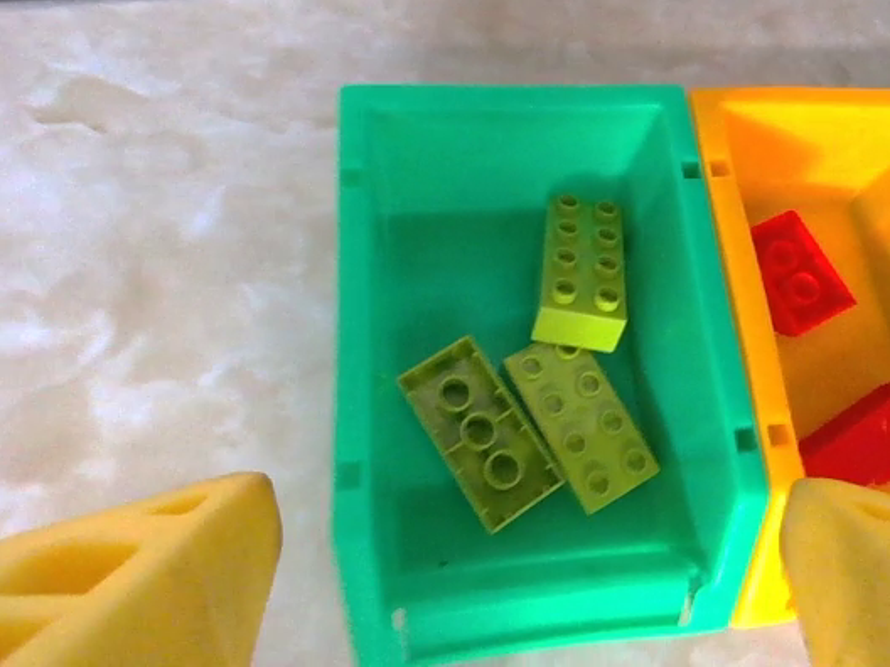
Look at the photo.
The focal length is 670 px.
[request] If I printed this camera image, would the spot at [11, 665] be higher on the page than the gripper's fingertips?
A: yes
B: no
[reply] B
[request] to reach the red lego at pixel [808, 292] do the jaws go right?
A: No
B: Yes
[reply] B
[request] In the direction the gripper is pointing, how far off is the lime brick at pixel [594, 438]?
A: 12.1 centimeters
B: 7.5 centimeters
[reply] A
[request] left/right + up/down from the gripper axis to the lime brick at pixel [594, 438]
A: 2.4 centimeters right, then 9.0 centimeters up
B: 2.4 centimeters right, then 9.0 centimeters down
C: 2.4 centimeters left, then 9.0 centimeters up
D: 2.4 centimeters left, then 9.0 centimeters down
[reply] B
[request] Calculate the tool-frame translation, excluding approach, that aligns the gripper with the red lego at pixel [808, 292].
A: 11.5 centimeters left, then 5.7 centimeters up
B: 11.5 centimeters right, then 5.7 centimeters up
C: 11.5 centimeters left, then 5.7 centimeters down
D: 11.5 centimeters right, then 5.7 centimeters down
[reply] D
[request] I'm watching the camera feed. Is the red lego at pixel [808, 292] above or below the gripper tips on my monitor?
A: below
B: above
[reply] B
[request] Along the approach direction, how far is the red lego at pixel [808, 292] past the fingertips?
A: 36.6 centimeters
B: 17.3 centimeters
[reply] B
